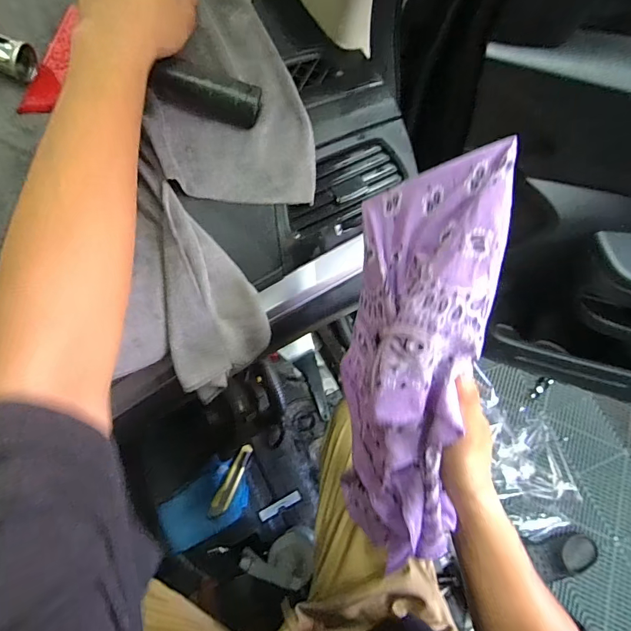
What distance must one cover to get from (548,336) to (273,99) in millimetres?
794

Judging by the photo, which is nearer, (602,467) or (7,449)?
(7,449)

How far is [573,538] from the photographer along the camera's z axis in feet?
3.929

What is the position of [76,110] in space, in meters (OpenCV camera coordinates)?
(-0.148, -0.127, 0.249)

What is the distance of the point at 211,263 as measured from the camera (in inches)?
13.38

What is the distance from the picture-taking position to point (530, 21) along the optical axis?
1.220 feet

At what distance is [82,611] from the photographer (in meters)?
0.165

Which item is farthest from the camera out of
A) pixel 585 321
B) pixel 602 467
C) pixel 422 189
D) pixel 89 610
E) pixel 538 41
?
pixel 602 467

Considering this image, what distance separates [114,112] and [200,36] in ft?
0.538

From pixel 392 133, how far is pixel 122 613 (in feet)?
1.372

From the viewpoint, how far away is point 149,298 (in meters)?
0.338

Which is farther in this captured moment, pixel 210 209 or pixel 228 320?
pixel 228 320

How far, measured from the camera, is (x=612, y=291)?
602mm

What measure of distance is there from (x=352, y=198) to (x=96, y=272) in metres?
0.251

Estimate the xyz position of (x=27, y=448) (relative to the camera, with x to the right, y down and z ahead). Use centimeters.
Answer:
(-12.6, 5.8, 17.6)

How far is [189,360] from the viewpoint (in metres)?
0.366

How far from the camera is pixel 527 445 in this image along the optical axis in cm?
117.2

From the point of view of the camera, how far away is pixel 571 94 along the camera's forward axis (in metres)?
0.424

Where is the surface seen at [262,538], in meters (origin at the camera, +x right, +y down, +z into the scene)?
(-0.115, 0.482, 0.869)

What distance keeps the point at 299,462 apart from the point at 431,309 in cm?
73.6

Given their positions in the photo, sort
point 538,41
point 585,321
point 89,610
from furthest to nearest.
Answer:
1. point 585,321
2. point 538,41
3. point 89,610

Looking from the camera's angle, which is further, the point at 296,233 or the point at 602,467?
the point at 602,467

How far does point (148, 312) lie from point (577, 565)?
142.3cm
